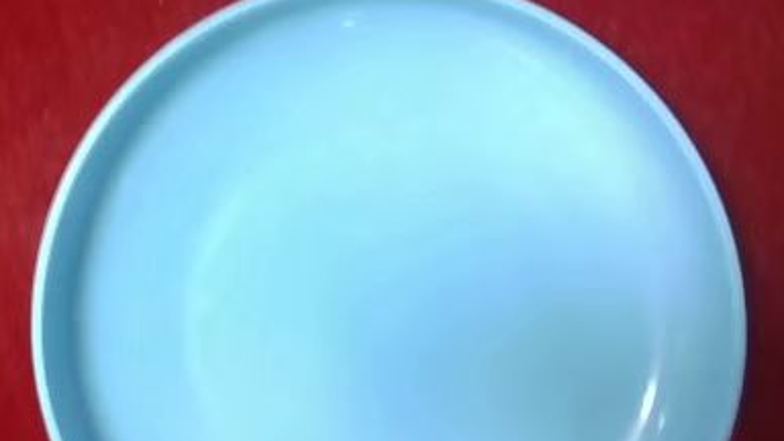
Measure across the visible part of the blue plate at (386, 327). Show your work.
Real size ≈ 21.1 cm
Opposite edges: (31, 329), (746, 329)
Apparent size = 746 - 31 = 715 px
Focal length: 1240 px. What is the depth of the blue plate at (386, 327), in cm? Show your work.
Distance from the camera = focal length × real size / apparent size = 1240 × 21.1 / 715 = 36.6 cm
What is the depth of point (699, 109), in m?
0.397
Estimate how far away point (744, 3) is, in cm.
39.5
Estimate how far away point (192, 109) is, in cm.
38.9
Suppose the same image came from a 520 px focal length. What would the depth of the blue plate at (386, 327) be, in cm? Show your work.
Distance from the camera = focal length × real size / apparent size = 520 × 21.1 / 715 = 15.3 cm
